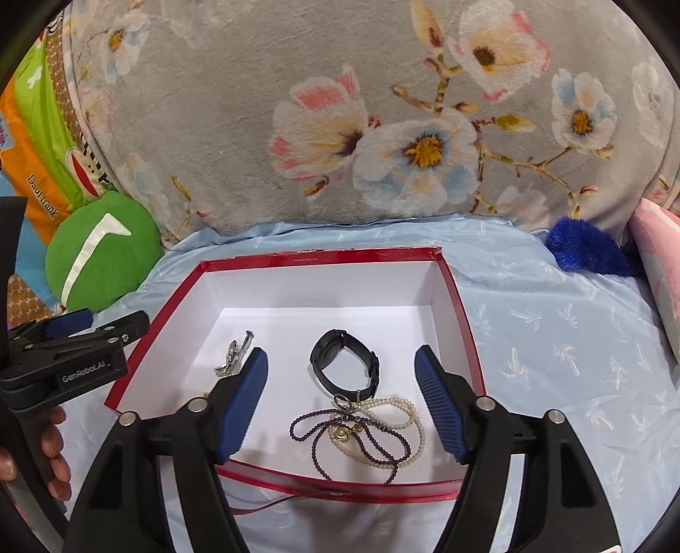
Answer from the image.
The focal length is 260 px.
the spot at (482, 433) depth estimate: 6.1 cm
distance from camera to the spot at (327, 270): 32.6 cm
the spot at (401, 127) z-depth: 34.4 cm
the spot at (341, 247)/the spot at (376, 502) closer to camera: The spot at (376, 502)
the spot at (457, 126) camera range: 32.5 cm
